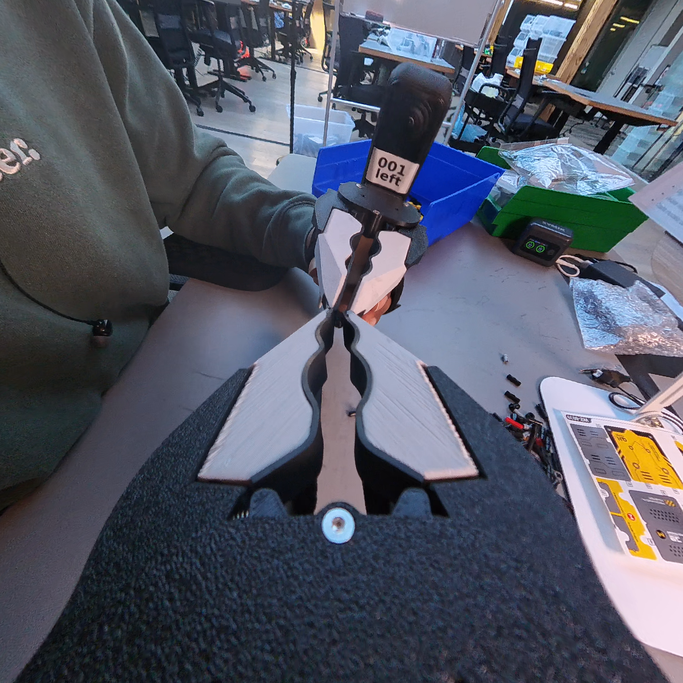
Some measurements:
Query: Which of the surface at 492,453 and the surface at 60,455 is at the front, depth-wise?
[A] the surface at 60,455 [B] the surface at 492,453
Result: B
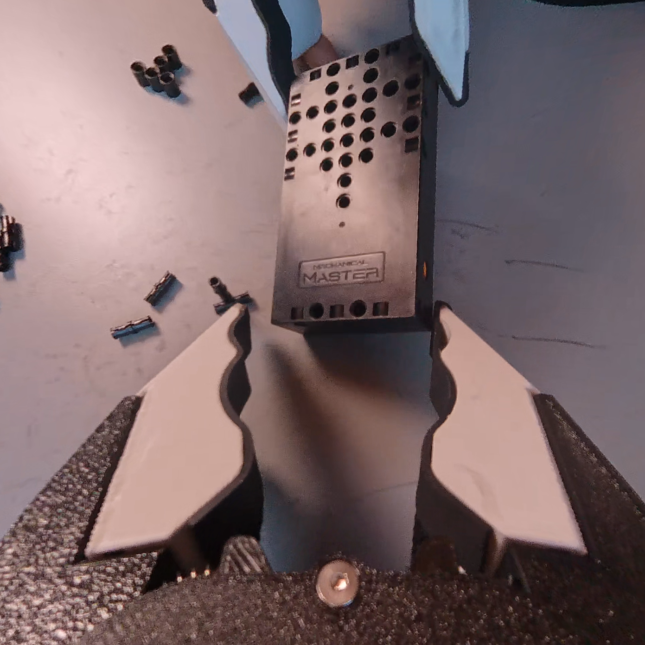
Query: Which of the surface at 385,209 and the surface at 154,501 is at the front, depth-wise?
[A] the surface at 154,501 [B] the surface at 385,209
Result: A
